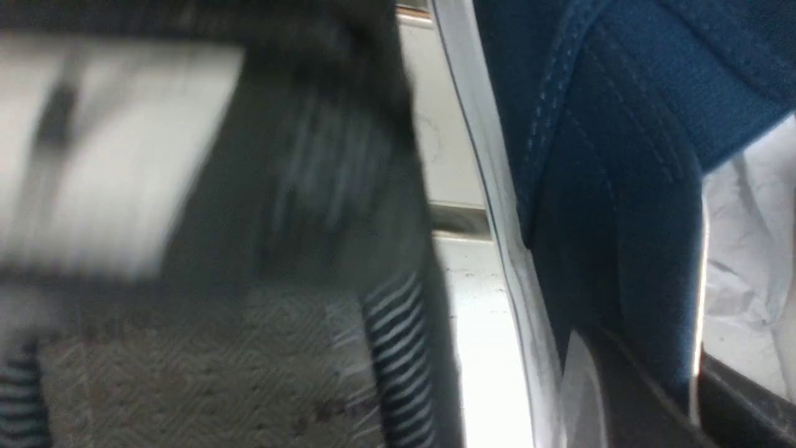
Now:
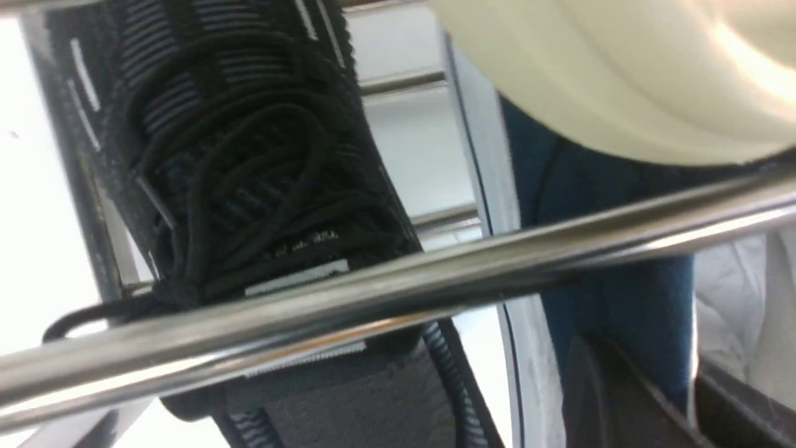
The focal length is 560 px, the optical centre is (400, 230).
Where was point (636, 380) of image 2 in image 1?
on the gripper
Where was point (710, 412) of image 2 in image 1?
on the gripper
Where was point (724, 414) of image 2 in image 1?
on the gripper
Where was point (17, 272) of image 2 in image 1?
out of view
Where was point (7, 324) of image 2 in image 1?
out of view
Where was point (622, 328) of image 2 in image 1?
on the gripper
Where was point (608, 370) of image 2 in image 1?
on the gripper
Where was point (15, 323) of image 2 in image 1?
out of view
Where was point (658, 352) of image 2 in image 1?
on the gripper
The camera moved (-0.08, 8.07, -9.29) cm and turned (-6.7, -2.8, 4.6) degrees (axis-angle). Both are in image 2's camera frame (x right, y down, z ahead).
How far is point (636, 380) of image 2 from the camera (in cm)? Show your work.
In image 1: it moves with the camera, so can't triangulate
Estimated depth: about 9.5 cm
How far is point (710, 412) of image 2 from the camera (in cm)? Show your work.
In image 1: it moves with the camera, so can't triangulate
Estimated depth: about 8.9 cm
